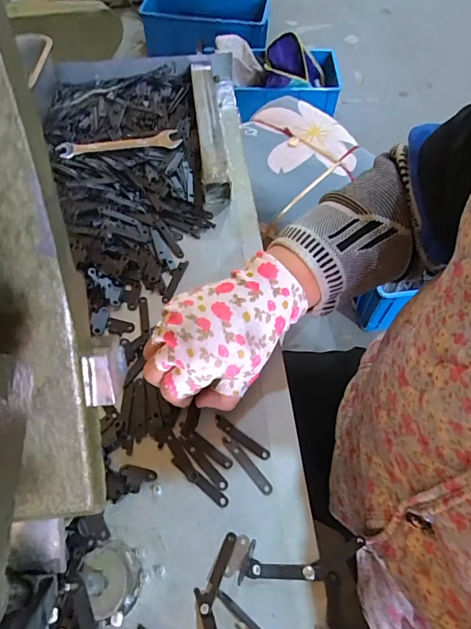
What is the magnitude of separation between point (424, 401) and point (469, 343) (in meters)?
0.05

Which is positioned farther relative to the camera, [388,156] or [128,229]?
[128,229]

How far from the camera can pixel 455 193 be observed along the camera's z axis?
0.30 meters

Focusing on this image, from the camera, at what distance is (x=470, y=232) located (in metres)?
0.23

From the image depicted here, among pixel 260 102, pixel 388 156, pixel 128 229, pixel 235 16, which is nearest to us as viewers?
pixel 388 156

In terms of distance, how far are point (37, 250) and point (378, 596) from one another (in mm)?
414

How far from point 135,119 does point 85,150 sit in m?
0.08

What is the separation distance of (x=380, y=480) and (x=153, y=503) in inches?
6.73

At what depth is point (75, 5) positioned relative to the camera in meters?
1.49

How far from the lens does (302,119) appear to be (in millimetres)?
962

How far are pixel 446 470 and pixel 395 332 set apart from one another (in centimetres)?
10.8

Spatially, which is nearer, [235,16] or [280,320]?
[280,320]

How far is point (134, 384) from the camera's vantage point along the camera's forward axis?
0.36 meters

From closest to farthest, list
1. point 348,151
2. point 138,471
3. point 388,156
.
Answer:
point 138,471 < point 388,156 < point 348,151

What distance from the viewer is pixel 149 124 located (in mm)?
532

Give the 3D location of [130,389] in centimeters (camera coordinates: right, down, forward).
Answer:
(-9.0, 6.4, 35.9)

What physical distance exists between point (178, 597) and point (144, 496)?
70 mm

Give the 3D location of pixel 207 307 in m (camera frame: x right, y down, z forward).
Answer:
(-0.021, -0.005, 0.305)

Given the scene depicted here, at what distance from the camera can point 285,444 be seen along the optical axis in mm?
336

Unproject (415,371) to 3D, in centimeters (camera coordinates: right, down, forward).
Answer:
(11.9, 3.8, 27.6)

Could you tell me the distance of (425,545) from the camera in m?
0.27

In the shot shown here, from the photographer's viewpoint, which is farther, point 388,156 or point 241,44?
point 241,44

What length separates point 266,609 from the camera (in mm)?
282
